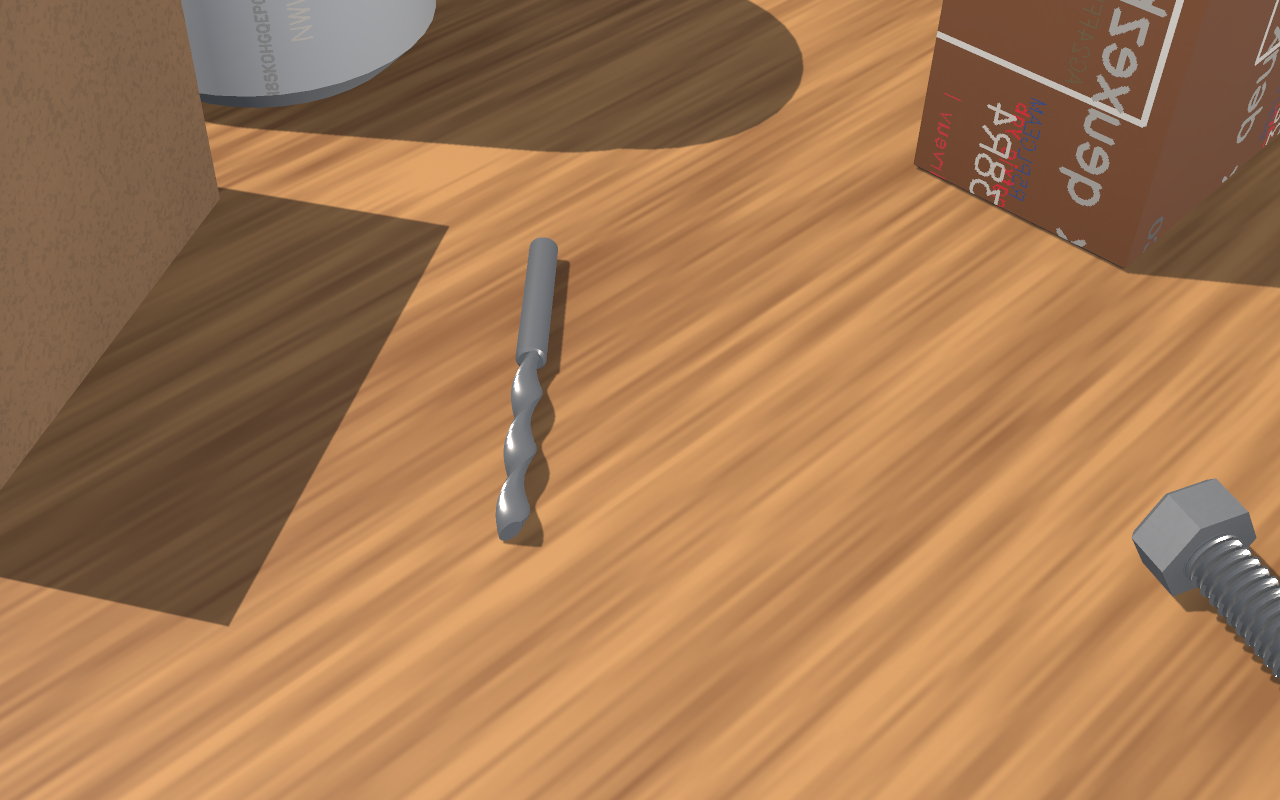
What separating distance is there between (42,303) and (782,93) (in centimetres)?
13.3

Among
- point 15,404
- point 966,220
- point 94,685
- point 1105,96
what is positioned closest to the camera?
point 94,685

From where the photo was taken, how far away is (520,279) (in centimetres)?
23.1

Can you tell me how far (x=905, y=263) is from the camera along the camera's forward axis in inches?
9.31

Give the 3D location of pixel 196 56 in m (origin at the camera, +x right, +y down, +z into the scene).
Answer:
(-0.073, -0.056, 0.250)

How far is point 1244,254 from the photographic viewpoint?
9.47 inches

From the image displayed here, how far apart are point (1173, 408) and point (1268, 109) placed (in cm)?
6.9

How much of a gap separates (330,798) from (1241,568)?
108mm

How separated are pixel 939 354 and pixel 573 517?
0.202 ft

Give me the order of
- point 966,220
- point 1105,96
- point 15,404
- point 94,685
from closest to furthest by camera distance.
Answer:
point 94,685
point 15,404
point 1105,96
point 966,220

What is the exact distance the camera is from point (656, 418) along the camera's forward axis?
0.688 feet

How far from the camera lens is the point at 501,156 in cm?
25.4

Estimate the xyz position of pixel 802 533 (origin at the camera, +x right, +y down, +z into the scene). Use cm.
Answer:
(2.1, 1.7, 19.5)

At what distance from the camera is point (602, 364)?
21.7 cm

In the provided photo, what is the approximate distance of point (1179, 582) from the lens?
187 millimetres

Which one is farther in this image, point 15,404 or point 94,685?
point 15,404

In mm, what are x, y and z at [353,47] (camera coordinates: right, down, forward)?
(-48, -59, 256)

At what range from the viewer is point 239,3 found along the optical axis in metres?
0.243

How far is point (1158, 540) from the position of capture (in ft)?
0.606

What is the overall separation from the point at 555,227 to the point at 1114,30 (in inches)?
3.46

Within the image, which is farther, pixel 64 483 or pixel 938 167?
pixel 938 167

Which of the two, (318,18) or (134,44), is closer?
(134,44)

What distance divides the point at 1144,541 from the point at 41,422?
14.2cm
